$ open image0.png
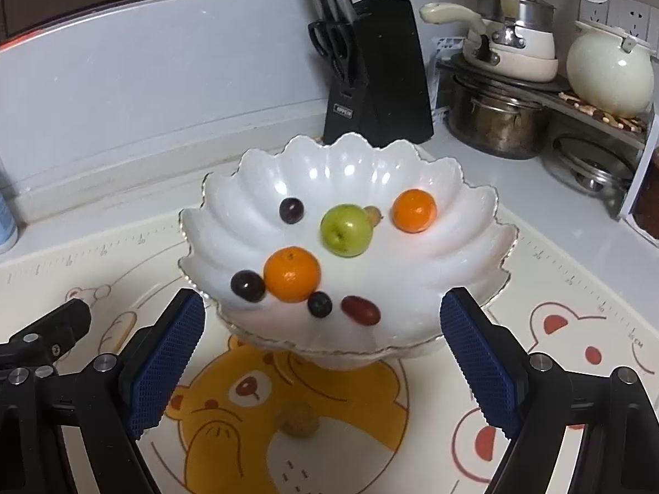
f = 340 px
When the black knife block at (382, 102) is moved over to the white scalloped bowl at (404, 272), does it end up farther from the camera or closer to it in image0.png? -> Closer.
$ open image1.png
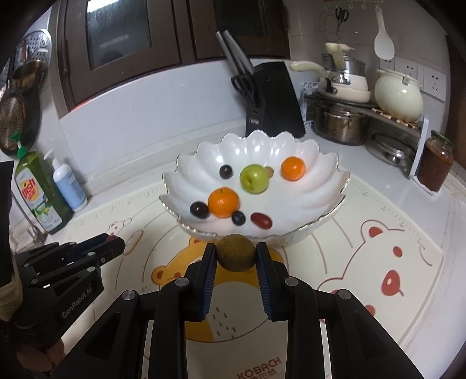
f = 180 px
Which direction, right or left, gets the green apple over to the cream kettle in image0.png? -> Right.
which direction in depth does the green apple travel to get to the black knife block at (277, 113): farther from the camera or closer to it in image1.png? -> Farther.
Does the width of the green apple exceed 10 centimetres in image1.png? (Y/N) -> N.
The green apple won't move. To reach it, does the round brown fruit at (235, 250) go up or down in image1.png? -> Up.
